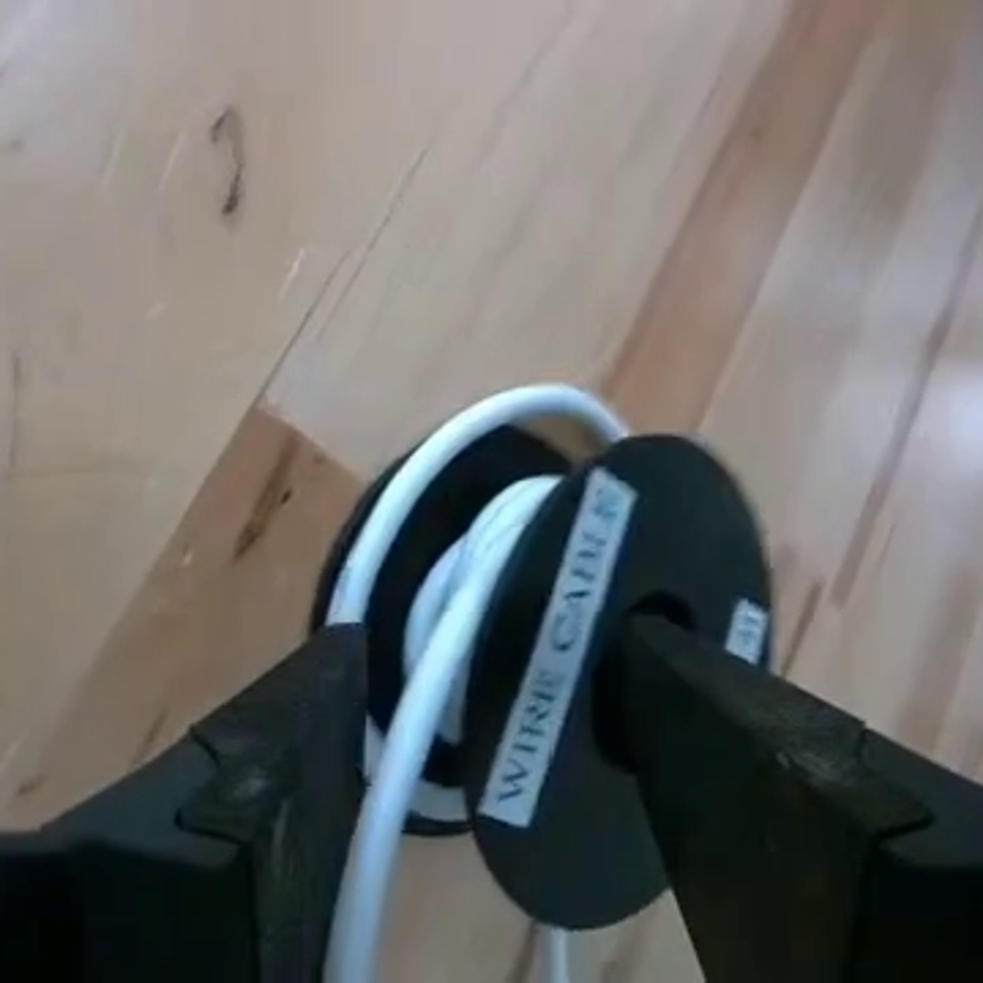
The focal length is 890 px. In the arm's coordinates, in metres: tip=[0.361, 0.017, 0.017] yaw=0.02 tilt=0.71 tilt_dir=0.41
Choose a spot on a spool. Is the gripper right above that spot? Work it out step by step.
Spool: pixel (582, 684)
Going straight down, the gripper lands at: (486, 652)
Gap right in the image ≈ 0.010 m
Gap up in the image ≈ -0.004 m
Image right, in the arm's axes = (cos(yaw), sin(yaw)) = (cos(0.02), sin(0.02)) = (1.000, 0.020)
Image up, in the arm's axes = (-sin(yaw), cos(yaw)) = (-0.020, 1.000)
Move = gap right × image right + gap up × image up = 0.010 × (1.000, 0.020) + (-0.004) × (-0.020, 1.000) = (0.010, -0.004) m
Goal = tip + move = (0.361, 0.017) + (0.010, -0.004) = (0.371, 0.013) m
Distance to move = √(0.010² + (-0.004)²) = 0.011 m
Lined up (within 0.02 m)? 0.011 < 0.02, so yes
